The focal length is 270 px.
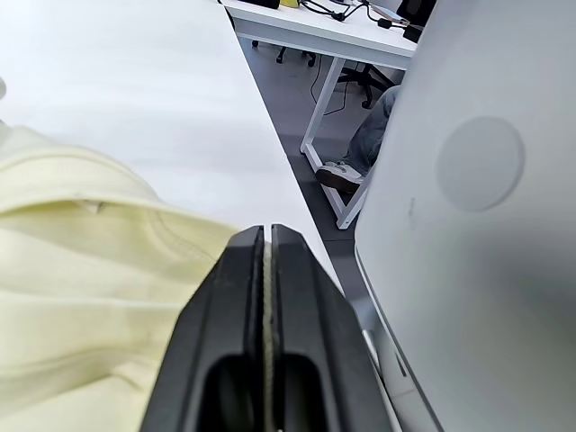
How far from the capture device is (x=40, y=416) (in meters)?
0.083

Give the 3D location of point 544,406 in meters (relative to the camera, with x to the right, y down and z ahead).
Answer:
(0.053, 0.037, 0.055)

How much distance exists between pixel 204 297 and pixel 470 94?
0.270ft

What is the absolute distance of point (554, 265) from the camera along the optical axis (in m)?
0.052

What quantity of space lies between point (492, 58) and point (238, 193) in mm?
156

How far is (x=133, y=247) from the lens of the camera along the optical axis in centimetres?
12.3

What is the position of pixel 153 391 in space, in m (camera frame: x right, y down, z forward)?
(-0.025, 0.031, 0.052)

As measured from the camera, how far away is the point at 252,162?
0.729 ft

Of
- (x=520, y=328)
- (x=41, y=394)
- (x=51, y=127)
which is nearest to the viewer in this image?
(x=520, y=328)

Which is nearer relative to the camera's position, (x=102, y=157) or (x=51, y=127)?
(x=102, y=157)

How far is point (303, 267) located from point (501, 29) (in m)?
0.071

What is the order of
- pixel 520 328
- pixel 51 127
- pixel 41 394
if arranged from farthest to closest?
pixel 51 127, pixel 41 394, pixel 520 328

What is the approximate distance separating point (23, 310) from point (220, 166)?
0.472 feet

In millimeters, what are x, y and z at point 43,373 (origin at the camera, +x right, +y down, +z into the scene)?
(-79, 47, 87)

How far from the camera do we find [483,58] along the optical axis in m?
0.065

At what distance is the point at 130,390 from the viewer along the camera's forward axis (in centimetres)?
9.2

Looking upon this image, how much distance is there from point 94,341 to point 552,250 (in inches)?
5.09

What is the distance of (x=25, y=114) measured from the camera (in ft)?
0.632

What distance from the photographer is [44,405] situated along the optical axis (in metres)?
0.085

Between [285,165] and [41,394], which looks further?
[285,165]

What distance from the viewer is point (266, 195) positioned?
0.199 metres

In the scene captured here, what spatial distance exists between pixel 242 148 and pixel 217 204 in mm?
73

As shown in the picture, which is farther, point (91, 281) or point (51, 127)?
point (51, 127)
